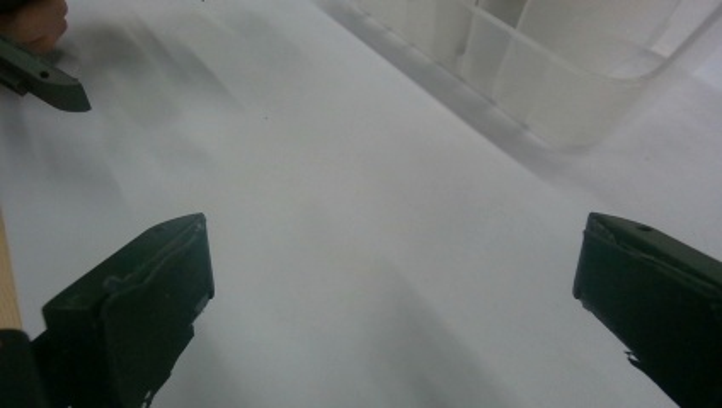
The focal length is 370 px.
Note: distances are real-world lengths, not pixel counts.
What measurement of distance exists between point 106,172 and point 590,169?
0.840 ft

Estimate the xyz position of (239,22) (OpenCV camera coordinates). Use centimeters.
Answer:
(-9.0, -13.5, 27.5)

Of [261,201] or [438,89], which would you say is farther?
[438,89]

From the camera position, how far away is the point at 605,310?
78 mm

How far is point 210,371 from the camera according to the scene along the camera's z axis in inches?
5.57

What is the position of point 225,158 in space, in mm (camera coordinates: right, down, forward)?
(-73, -24, 201)

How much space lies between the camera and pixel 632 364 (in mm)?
140

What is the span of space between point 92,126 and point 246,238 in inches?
5.03

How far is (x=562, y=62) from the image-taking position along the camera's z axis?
0.16 metres

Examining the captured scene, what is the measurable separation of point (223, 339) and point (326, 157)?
10.2 cm

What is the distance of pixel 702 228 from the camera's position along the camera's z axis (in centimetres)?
17.1

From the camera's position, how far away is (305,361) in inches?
5.63

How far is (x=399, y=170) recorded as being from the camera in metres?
0.20

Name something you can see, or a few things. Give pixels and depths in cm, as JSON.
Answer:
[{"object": "container", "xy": [552, 68], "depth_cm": 16.6}]

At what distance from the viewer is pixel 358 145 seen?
205mm

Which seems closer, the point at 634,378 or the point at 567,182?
the point at 634,378

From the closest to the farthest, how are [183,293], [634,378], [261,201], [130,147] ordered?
1. [183,293]
2. [634,378]
3. [261,201]
4. [130,147]

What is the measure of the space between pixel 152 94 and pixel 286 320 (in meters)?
0.17
